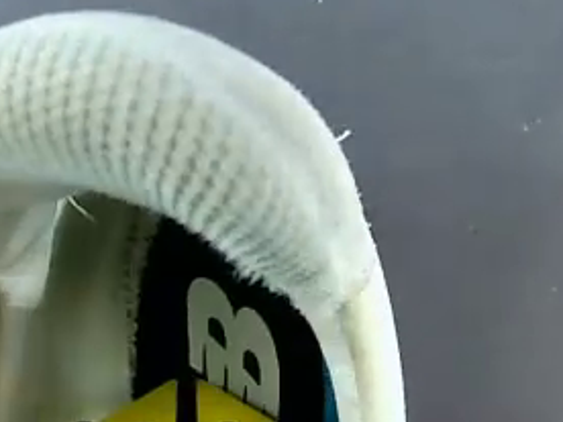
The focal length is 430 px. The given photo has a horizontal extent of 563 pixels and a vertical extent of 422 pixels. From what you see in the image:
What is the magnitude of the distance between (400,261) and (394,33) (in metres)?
0.09

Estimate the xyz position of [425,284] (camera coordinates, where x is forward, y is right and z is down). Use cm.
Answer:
(14.4, 5.1, 2.5)

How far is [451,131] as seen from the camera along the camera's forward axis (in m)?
0.15

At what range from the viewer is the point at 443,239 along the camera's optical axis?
14.7 centimetres

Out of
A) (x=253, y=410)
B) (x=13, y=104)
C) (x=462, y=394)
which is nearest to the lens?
(x=13, y=104)

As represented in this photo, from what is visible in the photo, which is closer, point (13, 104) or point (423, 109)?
point (13, 104)

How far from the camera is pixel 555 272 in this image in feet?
0.48

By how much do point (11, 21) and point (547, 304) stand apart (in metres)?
0.26

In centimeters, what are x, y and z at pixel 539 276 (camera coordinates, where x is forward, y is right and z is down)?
(14.7, 10.3, 2.4)

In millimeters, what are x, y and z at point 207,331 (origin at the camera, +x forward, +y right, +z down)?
(104, -18, 30)

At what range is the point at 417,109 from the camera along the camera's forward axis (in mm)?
153

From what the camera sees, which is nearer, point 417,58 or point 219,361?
point 219,361

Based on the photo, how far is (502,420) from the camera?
0.14m

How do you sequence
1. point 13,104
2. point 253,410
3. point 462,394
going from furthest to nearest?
point 462,394, point 253,410, point 13,104

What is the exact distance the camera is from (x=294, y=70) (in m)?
0.15

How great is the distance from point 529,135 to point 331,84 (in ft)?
0.28

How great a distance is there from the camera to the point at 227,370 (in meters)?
0.10

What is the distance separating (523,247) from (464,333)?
0.04 metres

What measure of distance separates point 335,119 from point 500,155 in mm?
68

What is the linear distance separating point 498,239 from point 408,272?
3.9cm

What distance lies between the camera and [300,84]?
0.15 meters

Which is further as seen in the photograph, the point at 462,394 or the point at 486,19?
the point at 486,19

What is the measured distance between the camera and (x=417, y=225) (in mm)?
147
